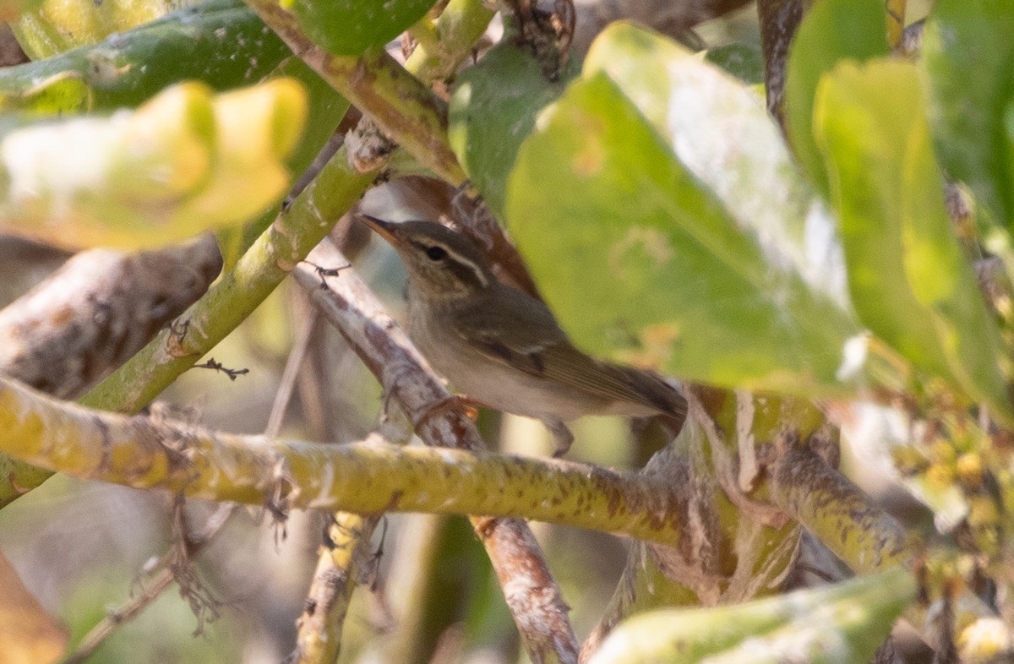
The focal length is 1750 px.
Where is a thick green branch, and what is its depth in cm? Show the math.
Location: (235, 291)
Edge pixels: (106, 409), (371, 173)
Span in pixels = √((371 - 106)² + (409 - 173)²) = 355 px
Real span ≈ 11.0 cm
Distance = focal length × real span / span in pixels = 1750 × 11.0 / 355 = 54.2 cm
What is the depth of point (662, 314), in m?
0.366
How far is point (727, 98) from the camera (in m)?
0.373
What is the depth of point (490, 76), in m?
0.447
